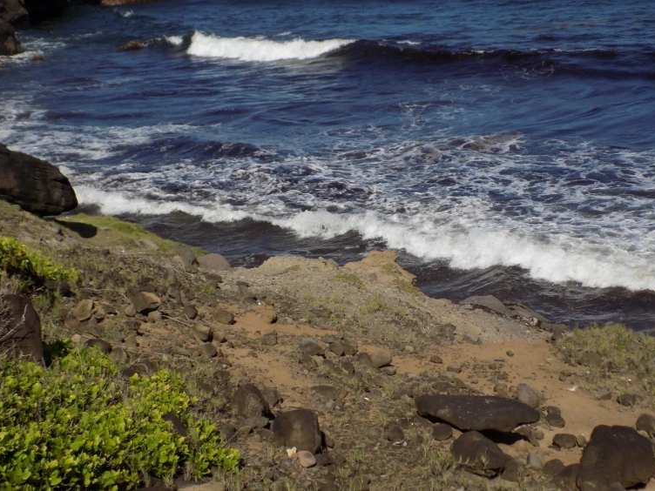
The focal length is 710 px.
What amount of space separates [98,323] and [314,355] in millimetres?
1977

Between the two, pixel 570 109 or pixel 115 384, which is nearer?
pixel 115 384

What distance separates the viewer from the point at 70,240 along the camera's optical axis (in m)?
8.55

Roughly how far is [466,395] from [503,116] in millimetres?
13645

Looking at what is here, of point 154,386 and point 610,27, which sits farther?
point 610,27

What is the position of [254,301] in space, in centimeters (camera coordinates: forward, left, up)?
(771, 79, -61)

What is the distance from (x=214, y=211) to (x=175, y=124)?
727 centimetres

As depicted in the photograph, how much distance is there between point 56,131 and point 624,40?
19325mm

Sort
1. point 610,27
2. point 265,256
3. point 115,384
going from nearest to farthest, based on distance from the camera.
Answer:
point 115,384 < point 265,256 < point 610,27

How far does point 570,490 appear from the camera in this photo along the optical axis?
197 inches

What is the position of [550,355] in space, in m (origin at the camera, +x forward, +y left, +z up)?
(7.41, -2.34, -1.16)

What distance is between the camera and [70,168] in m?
16.3

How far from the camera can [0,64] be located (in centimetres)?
3005

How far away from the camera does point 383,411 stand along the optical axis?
5.78 metres

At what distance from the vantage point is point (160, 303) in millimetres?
7027

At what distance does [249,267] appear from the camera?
11039 millimetres

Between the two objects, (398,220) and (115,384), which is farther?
(398,220)

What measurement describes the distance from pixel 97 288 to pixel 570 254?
6.98 meters

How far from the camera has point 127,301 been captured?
6.85 m

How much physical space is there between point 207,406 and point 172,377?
1.12 feet

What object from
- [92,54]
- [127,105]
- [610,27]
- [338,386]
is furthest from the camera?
[92,54]

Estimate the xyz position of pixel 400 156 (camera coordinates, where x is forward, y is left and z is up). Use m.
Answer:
(15.93, -1.64, 2.01)

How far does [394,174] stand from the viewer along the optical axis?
48.7 ft
